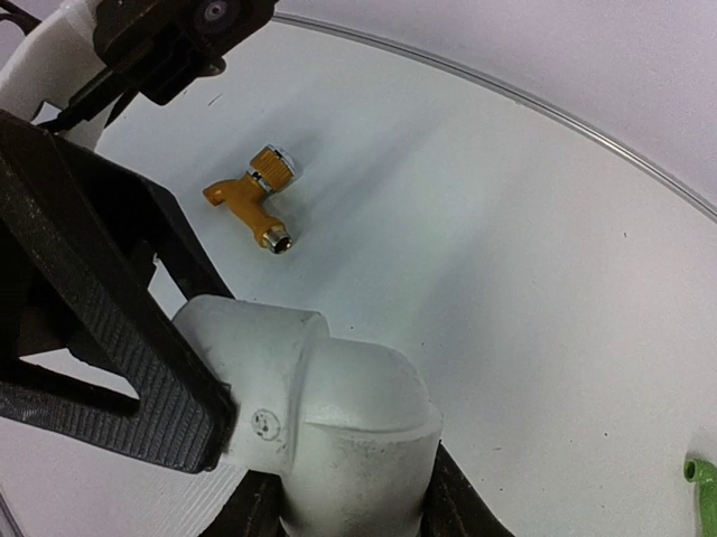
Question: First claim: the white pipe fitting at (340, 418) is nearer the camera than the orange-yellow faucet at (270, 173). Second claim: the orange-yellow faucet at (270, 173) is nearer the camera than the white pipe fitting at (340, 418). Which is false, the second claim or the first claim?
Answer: the second claim

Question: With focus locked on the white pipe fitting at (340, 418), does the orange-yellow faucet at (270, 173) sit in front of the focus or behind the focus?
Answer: behind the focus

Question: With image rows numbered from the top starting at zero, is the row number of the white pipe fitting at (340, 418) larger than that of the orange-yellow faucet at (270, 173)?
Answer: yes

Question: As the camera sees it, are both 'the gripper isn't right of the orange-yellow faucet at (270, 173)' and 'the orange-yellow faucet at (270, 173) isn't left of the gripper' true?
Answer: no

